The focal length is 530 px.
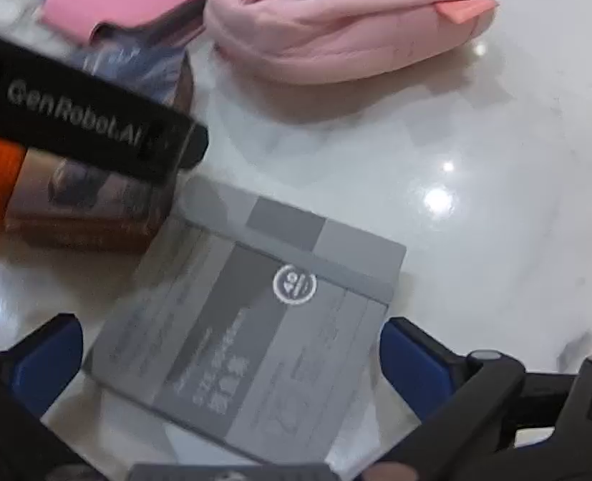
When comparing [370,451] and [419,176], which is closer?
[370,451]

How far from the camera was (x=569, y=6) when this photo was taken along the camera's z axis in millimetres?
263

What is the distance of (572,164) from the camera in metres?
0.210

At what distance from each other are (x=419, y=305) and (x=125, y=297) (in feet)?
0.325

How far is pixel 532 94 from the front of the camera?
229mm

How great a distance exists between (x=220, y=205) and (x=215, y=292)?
32 mm

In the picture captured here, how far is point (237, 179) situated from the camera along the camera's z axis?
20.9 cm

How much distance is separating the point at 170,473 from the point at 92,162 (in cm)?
7.8

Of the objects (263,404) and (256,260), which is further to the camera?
(256,260)

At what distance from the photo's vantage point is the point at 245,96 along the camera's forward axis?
0.750ft

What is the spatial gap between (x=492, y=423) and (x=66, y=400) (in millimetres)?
141

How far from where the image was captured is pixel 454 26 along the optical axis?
0.672 ft

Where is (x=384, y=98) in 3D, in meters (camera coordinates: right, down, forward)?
(0.039, -0.061, 0.227)

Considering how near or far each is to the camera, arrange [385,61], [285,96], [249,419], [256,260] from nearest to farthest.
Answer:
[249,419]
[256,260]
[385,61]
[285,96]

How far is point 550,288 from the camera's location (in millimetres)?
184

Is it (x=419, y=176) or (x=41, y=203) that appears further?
(x=419, y=176)

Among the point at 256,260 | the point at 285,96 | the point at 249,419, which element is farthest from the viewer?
the point at 285,96

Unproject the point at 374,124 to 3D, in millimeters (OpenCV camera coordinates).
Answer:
(33, -48, 220)

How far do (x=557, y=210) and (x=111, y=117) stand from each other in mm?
172

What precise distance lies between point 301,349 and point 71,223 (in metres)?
0.089

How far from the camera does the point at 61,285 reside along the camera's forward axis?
18.7cm

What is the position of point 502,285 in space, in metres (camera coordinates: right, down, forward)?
(0.075, 0.017, 0.185)

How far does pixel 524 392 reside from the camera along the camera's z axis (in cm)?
9.1
